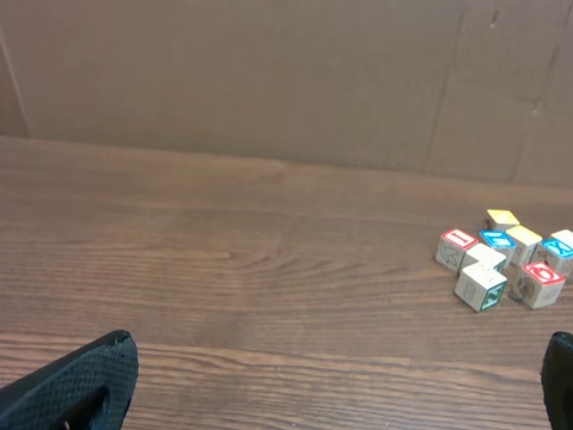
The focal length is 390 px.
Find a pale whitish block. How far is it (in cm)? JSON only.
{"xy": [480, 287], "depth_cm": 34.8}
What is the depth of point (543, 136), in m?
0.602
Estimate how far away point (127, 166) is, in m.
0.551
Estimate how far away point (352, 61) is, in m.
0.555
